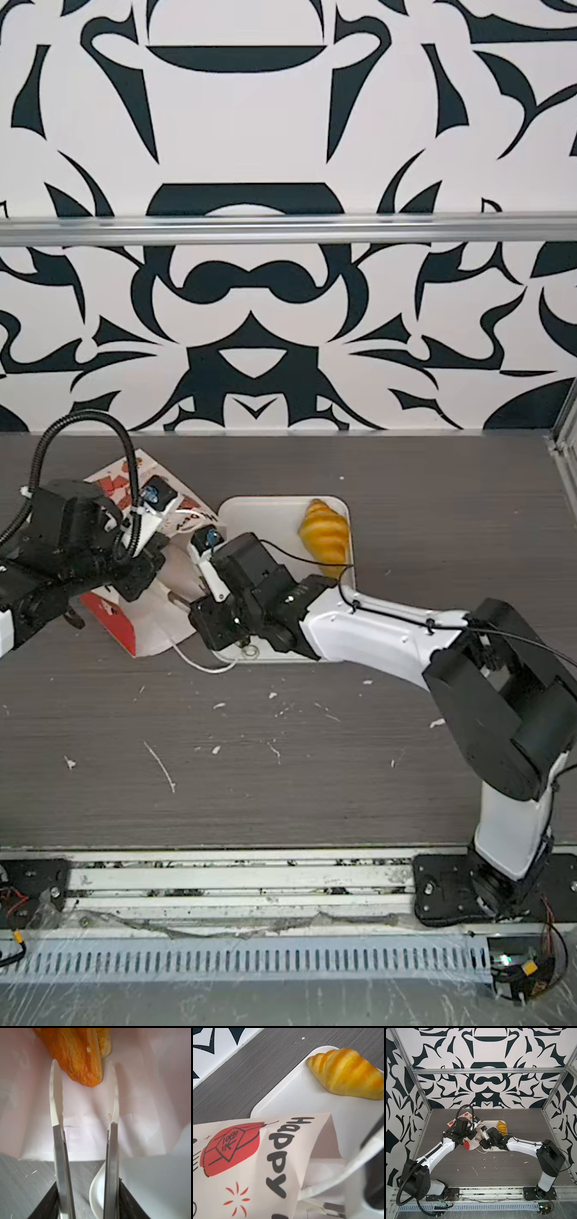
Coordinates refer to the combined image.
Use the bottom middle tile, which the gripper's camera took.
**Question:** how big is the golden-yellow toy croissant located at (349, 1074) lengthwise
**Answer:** about 12.5 cm

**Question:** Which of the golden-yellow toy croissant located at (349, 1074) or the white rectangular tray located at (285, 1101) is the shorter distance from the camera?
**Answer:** the golden-yellow toy croissant

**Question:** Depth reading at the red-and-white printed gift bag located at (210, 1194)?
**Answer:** about 12.6 cm

